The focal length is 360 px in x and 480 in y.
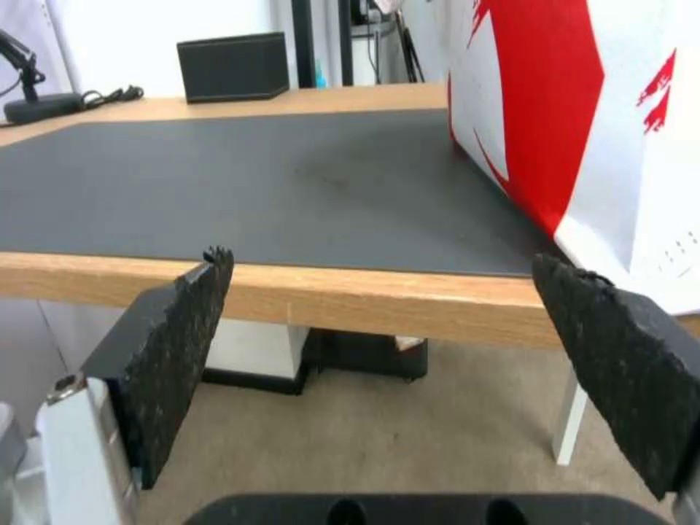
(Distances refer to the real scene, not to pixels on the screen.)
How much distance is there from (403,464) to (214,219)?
94.7 centimetres

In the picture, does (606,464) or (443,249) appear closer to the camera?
(443,249)

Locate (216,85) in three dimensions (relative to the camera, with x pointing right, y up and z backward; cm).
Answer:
(-29.6, 29.0, -76.2)

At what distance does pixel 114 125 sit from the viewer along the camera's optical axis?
2.170 ft

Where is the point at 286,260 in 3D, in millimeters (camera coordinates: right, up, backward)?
(-46, 2, -246)

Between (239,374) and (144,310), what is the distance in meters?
1.320

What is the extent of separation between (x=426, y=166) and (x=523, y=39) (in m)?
0.165

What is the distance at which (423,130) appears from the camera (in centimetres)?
47.1

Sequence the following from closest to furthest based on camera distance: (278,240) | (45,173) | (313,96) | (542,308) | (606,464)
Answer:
(542,308)
(278,240)
(45,173)
(313,96)
(606,464)

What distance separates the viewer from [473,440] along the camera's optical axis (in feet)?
3.648

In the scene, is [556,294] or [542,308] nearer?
[556,294]

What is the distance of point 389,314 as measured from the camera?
0.695ft

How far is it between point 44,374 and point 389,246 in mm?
1368

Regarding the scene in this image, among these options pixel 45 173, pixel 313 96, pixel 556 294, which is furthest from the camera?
pixel 313 96

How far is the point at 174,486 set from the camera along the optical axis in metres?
1.082

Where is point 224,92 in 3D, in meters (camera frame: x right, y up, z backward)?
(-0.280, 0.279, -0.766)

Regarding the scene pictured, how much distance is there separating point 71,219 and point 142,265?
0.466 ft

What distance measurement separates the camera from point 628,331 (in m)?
0.085

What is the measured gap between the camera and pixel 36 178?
1.448 ft

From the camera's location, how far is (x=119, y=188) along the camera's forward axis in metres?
0.389

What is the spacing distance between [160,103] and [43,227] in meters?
0.595

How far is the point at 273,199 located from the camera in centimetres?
33.3
